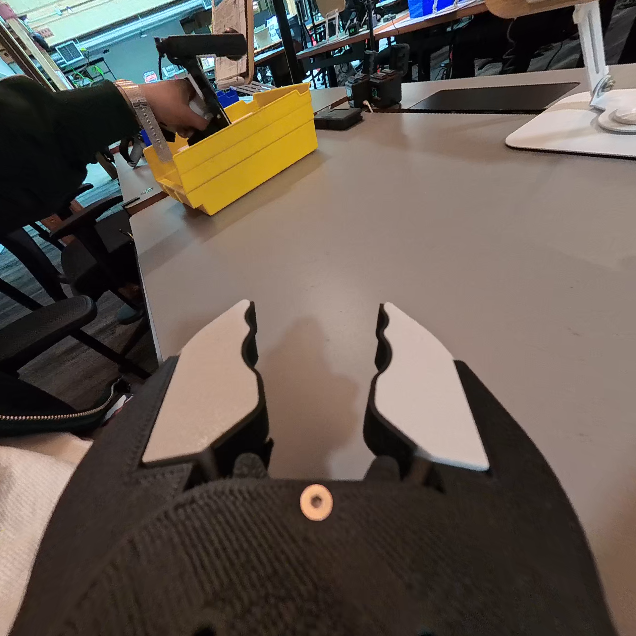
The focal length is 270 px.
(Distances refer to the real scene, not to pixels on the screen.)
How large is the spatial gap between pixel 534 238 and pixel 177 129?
21.24 inches

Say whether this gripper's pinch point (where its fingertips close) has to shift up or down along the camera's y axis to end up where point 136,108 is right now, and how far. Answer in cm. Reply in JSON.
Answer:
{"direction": "up", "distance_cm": 28.9}

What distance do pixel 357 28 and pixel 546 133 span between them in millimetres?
2539

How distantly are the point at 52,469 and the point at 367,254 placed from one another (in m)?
0.34

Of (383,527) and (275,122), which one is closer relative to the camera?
(383,527)

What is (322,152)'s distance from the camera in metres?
0.53

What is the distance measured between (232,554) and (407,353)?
0.239ft

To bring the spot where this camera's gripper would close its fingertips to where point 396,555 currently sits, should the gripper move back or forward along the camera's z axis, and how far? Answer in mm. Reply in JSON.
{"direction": "back", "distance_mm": 101}

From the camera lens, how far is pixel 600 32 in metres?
0.28

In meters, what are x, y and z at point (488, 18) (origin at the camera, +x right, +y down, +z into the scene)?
(0.854, -1.505, 1.340)

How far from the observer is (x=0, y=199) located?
0.31 metres

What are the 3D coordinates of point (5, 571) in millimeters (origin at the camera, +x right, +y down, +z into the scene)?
(-193, 156, 164)

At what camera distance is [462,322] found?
0.652ft

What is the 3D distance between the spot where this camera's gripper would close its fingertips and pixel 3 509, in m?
0.27

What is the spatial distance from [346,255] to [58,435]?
1.095 ft

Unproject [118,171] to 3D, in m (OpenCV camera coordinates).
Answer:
(-0.757, -0.556, 1.014)

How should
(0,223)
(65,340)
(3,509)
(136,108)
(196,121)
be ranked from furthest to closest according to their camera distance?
1. (65,340)
2. (196,121)
3. (136,108)
4. (0,223)
5. (3,509)

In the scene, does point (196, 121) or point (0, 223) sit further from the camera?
point (196, 121)

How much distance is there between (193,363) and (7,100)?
44.6 cm

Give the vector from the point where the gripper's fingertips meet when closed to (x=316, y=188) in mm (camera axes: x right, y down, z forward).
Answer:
(-2, -199, 279)

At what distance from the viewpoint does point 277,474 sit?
167 millimetres

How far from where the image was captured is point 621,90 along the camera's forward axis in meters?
0.34

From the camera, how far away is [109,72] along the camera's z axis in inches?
186.43

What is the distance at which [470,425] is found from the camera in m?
0.07

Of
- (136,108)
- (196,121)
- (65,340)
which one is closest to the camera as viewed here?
(136,108)

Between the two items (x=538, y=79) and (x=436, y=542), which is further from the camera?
(x=538, y=79)

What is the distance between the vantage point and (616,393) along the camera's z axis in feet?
0.47
